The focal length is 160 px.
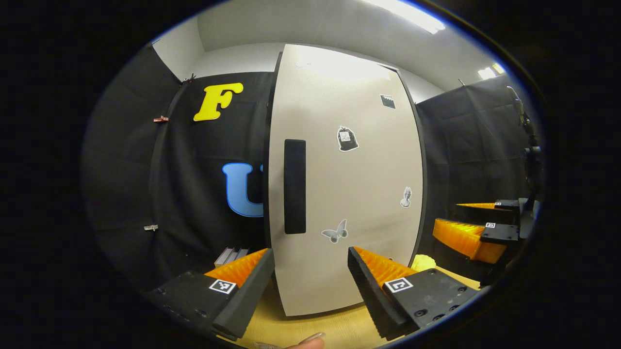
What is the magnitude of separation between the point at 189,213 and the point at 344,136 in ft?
2.853

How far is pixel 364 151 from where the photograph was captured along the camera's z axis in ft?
0.953

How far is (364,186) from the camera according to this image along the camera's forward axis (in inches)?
11.41

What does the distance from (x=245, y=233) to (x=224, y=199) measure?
0.221 meters

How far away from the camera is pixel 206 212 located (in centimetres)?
66.9

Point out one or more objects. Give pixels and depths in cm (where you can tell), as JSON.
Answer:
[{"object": "ceiling light", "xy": [407, 13]}, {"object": "handle", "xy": [295, 186], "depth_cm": 28.4}, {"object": "pale wooden tabletop", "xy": [339, 327]}]

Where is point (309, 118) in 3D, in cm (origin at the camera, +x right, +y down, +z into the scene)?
(0.1, -13.1, 28.9)

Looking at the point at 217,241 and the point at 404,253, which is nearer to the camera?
the point at 404,253

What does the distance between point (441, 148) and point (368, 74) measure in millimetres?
1149

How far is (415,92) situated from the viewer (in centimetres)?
106.5

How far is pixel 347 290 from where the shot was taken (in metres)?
0.292

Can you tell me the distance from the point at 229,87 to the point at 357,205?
3.361ft

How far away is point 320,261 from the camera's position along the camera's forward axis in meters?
0.287

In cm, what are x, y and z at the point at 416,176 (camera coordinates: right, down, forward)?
(24.6, 0.0, 29.3)

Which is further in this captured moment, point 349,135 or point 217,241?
point 217,241

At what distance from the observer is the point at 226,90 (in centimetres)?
73.4

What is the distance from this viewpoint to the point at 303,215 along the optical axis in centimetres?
28.4
